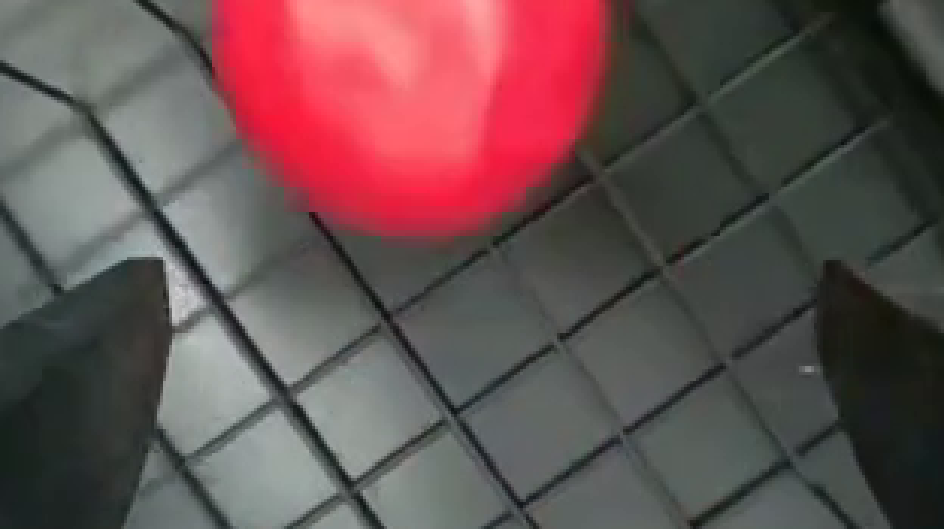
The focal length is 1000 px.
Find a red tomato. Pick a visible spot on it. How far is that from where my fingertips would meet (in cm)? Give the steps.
Where the fingertips would meet: at (522, 319), depth ≈ 10.9 cm
Red tomato: at (406, 31), depth ≈ 15.7 cm
Ahead = object depth − fingertip depth = 15.7 − 10.9 = 4.8 cm
Right of the fingertips ≈ -1.3 cm
Down from the fingertips ≈ -3.7 cm
Distance = √(ahead² + right² + down²) = √(4.8² + (-1.3)² + (-3.7)²) = 6.2 cm
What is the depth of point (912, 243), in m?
0.222
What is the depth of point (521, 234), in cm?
22.3
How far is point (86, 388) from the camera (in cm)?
8.6
